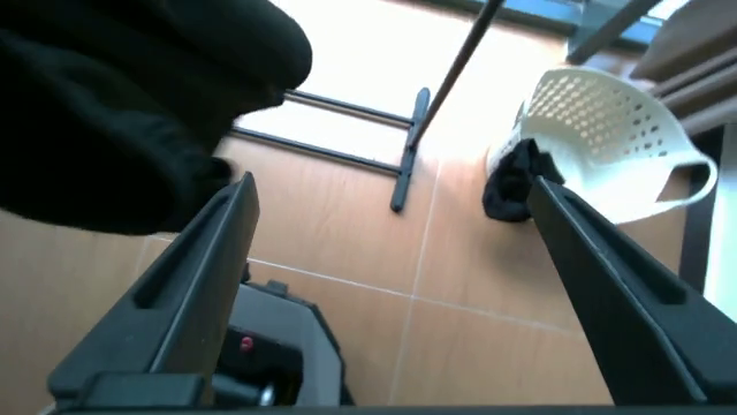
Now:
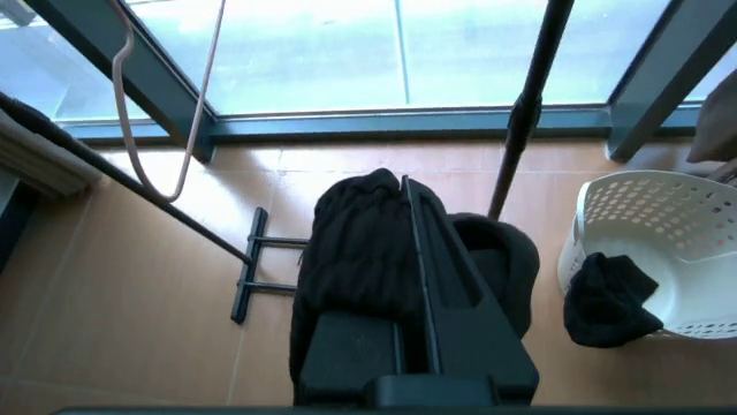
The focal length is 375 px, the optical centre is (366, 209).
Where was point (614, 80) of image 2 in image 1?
out of view
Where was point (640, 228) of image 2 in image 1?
[569, 130]
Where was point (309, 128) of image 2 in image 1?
out of view
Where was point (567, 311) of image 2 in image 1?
[487, 190]
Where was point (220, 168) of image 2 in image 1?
out of view
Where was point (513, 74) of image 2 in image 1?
out of view
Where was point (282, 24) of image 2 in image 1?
out of view
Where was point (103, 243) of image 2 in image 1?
out of view
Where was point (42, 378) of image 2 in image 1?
out of view
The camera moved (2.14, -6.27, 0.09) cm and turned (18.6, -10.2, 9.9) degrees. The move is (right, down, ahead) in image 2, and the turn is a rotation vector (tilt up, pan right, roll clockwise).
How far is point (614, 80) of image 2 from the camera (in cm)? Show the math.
In image 1: out of view, so can't triangulate
Estimated depth ≈ 117.1 cm
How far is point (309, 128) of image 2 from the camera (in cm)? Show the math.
In image 1: out of view, so can't triangulate
Estimated depth ≈ 143.9 cm
